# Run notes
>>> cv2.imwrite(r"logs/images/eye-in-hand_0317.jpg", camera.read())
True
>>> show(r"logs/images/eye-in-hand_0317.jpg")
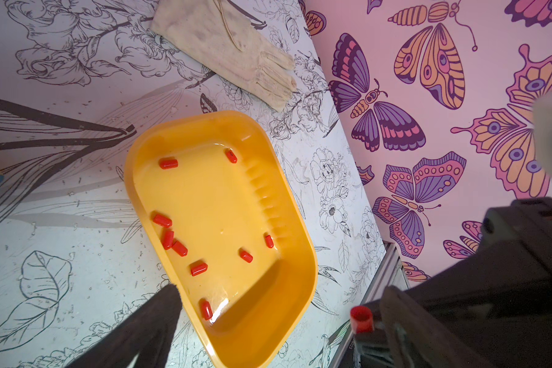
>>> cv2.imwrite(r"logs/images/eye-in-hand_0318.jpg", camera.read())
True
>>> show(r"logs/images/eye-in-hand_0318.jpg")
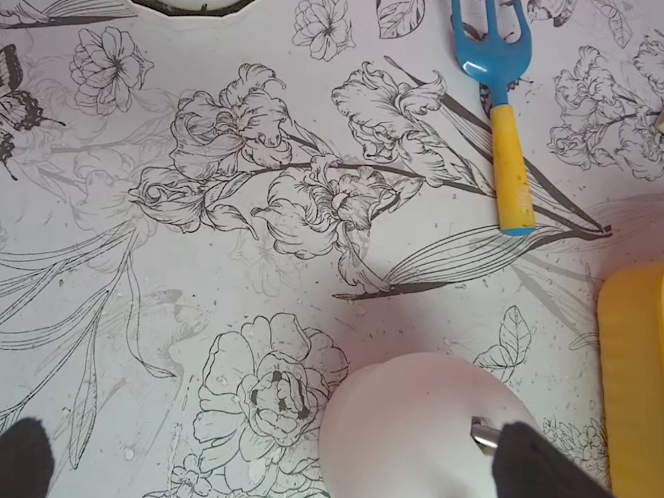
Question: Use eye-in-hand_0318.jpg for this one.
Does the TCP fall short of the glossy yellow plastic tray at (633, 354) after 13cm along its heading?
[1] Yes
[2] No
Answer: [1] Yes

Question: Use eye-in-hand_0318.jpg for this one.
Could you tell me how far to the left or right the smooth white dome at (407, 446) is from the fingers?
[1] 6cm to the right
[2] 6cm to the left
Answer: [1] 6cm to the right

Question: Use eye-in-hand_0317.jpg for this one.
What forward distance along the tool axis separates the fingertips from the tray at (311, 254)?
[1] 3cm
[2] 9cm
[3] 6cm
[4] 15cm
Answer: [4] 15cm

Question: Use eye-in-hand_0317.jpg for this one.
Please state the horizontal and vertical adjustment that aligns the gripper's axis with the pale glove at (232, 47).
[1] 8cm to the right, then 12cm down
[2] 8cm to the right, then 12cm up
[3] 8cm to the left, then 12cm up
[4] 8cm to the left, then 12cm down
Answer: [3] 8cm to the left, then 12cm up

